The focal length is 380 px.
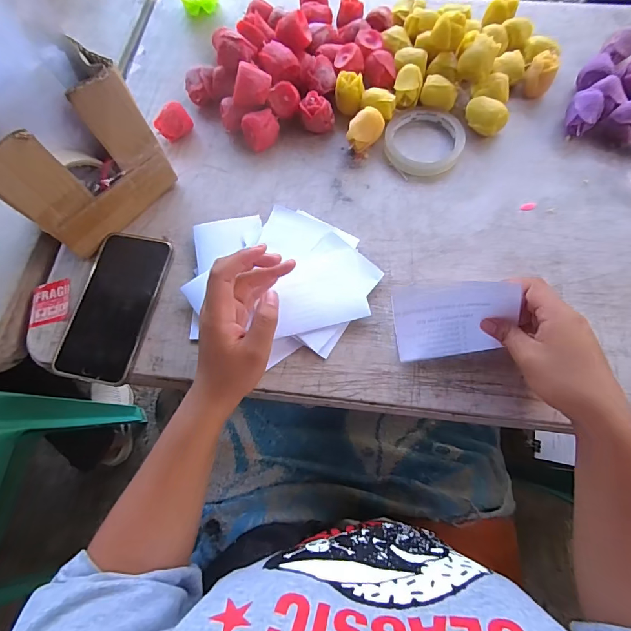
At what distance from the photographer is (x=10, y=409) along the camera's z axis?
0.695 metres

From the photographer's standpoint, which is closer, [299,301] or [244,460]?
[299,301]

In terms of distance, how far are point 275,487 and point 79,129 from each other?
423 millimetres

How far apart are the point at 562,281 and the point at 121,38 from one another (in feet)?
2.144

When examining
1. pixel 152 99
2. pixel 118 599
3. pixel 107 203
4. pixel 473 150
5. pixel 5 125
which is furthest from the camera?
pixel 152 99

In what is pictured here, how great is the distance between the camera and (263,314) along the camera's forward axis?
30.1 centimetres

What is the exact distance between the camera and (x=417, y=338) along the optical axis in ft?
1.175

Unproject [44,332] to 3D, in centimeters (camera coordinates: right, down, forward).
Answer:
(-27.9, 1.8, 40.3)

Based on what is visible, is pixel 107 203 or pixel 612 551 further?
pixel 107 203

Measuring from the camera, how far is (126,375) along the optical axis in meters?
0.376

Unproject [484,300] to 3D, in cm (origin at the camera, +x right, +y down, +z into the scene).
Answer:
(15.0, -1.3, 33.5)

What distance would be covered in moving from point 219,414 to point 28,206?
259mm

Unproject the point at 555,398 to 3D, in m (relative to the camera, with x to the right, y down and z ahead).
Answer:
(0.186, 0.064, 0.292)

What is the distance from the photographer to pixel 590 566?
1.007 feet

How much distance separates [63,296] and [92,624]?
0.301 meters

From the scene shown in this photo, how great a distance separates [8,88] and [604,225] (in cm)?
56.6

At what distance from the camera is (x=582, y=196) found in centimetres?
41.9

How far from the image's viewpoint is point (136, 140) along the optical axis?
0.389 m

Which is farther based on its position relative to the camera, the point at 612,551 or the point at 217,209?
the point at 217,209

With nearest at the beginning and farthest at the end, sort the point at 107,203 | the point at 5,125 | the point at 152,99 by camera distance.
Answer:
the point at 5,125 → the point at 107,203 → the point at 152,99

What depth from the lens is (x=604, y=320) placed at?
366mm

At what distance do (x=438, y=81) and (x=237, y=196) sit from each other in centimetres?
27.0

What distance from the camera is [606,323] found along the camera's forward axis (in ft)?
1.194
